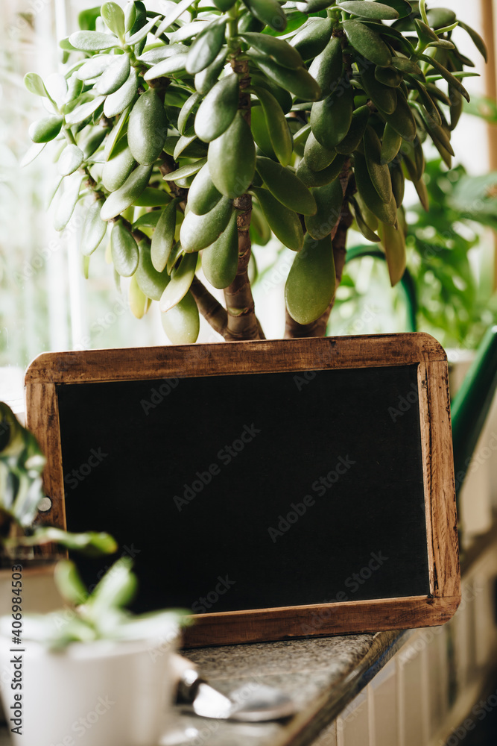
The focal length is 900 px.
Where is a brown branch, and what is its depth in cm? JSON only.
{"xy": [242, 283], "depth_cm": 61.0}
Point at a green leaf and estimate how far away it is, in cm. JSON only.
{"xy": [311, 280], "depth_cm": 59.9}
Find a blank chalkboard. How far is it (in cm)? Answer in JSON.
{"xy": [262, 478], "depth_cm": 59.0}
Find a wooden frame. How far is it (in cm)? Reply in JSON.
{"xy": [279, 363], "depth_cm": 58.7}
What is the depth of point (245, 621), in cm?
57.7
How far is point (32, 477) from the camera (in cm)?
51.1
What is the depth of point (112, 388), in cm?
57.6
